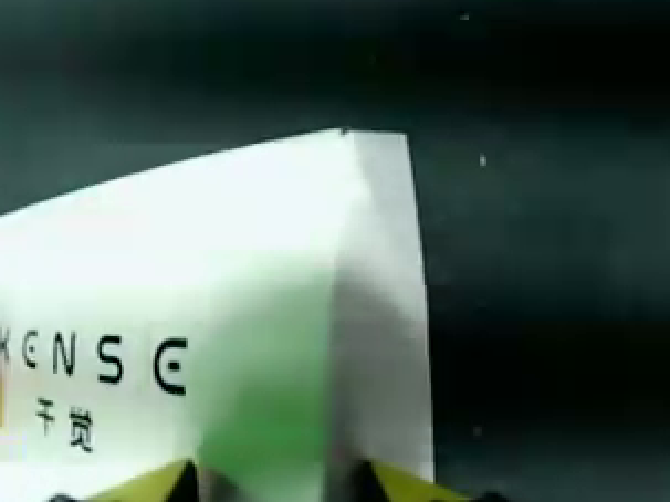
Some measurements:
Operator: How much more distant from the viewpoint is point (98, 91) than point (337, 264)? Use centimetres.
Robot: My estimate is 9.9 cm.
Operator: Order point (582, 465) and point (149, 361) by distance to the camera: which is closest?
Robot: Point (149, 361) is closest.
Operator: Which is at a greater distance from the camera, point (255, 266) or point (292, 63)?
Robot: My answer is point (292, 63).
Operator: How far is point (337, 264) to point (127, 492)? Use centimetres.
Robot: It comes to 6.6 cm.
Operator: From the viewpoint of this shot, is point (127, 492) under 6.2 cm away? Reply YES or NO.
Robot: NO
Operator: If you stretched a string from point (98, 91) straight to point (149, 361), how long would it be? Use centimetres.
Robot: 15.3 cm
